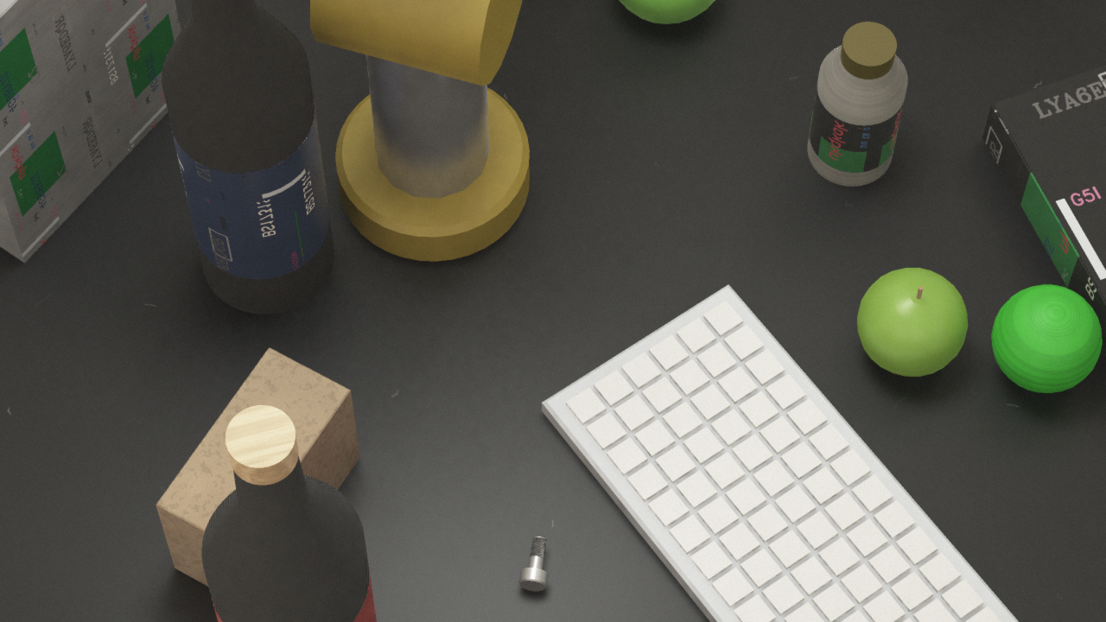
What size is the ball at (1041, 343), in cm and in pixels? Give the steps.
Real size ≈ 5.9 cm
Edge pixels: (1008, 377), (1084, 301)
Apparent size = √((1084 - 1008)² + (377 - 301)²) = 107 px
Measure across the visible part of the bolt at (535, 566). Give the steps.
Real size ≈ 3.0 cm
Edge pixels: (531, 590), (540, 537)
Apparent size = √((540 - 531)² + (590 - 537)²) = 54 px
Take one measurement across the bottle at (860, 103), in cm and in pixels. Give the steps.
Real size ≈ 4.9 cm
Edge pixels: (815, 95), (901, 111)
Apparent size = √((901 - 815)² + (111 - 95)²) = 87 px
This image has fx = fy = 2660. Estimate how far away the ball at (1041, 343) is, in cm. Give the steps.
Distance = focal length · real size / apparent size = 2660 · 5.9 / 107 = 146.7 cm
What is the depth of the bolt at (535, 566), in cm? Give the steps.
Distance = focal length · real size / apparent size = 2660 · 3.0 / 54 = 147.8 cm
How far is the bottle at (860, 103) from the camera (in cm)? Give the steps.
Distance = focal length · real size / apparent size = 2660 · 4.9 / 87 = 149.8 cm
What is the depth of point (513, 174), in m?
1.514
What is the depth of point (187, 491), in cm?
136.4
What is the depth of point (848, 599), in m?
1.406
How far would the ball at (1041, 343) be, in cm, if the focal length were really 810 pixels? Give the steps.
Distance = focal length · real size / apparent size = 810 · 5.9 / 107 = 44.7 cm
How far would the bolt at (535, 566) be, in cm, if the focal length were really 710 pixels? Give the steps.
Distance = focal length · real size / apparent size = 710 · 3.0 / 54 = 39.4 cm
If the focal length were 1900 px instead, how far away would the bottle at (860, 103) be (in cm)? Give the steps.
Distance = focal length · real size / apparent size = 1900 · 4.9 / 87 = 107.0 cm
